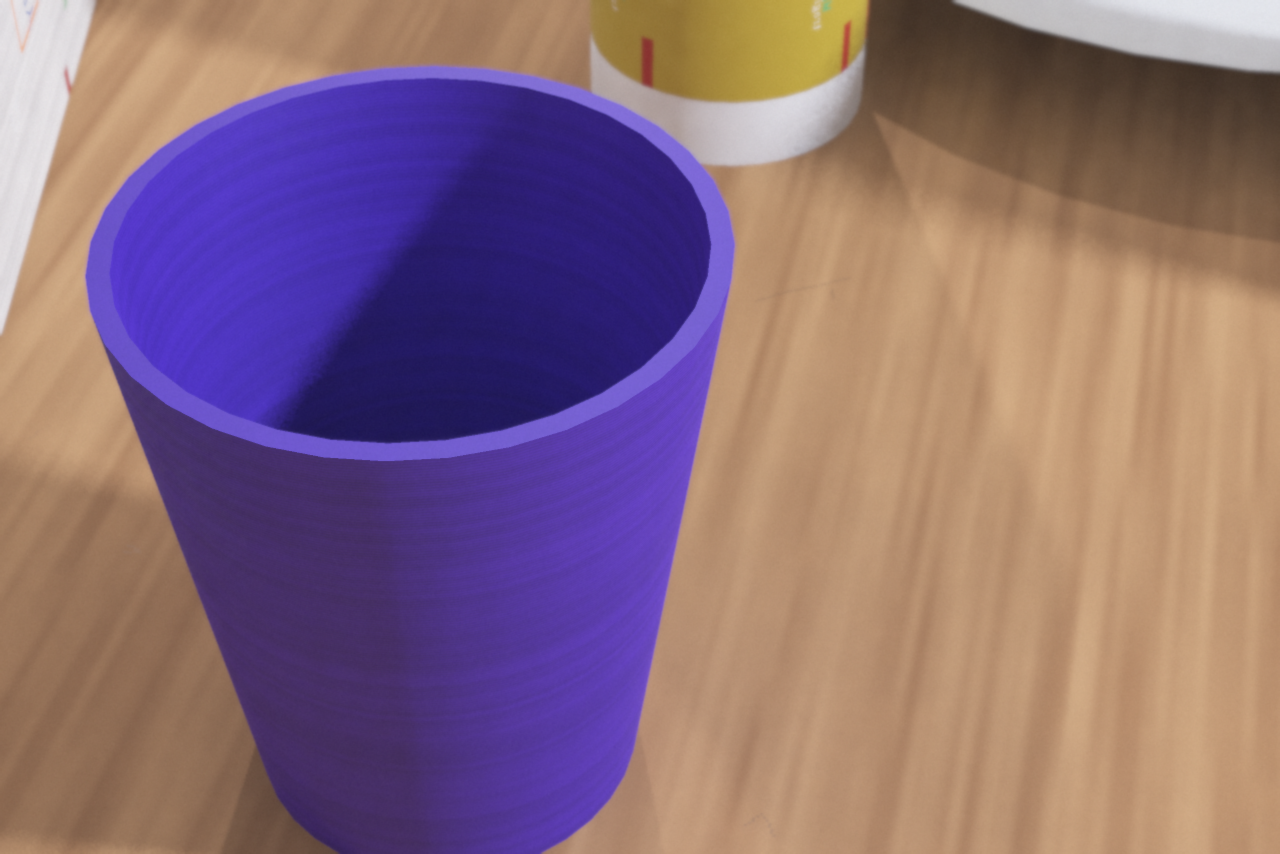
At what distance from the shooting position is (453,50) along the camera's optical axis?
0.494 m

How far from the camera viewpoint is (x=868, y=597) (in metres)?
0.373

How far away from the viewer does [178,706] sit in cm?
35.5

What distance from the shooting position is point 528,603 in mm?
287

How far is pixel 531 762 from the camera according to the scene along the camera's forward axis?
1.033ft

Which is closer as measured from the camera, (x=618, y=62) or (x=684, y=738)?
(x=684, y=738)

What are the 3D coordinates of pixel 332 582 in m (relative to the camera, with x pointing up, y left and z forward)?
(-0.019, 0.037, 0.280)

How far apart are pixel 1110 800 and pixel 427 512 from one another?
0.128 metres

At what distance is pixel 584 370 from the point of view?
33.7 centimetres

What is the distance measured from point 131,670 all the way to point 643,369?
12.7 cm

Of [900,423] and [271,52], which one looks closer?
[900,423]

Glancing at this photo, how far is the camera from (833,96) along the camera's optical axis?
0.463 m

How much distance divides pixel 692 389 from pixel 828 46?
0.185 meters

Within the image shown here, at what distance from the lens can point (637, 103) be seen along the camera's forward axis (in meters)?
0.462

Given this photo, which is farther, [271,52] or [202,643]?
[271,52]

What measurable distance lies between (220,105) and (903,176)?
0.142 meters

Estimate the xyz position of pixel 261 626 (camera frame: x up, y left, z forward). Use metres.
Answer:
(-0.026, 0.048, 0.295)
